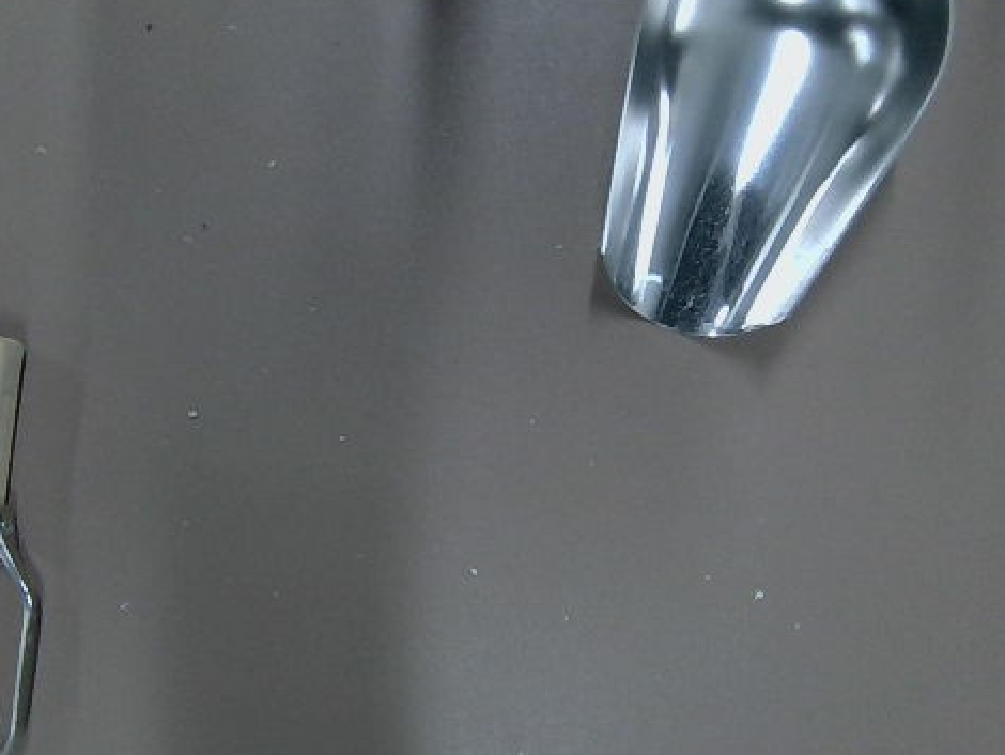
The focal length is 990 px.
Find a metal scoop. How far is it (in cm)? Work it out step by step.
Position in the image: (790, 52)
Opposite edges: (627, 98), (896, 151)
Size in the image = √((896 - 627)² + (151 - 98)²) = 274 px
Actual size ≈ 9.1 cm
Distance = focal length × actual size / size in the image = 990 × 9.1 / 274 = 32.9 cm
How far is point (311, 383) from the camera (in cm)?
36.3
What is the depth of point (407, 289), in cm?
36.1
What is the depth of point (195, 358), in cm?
36.4
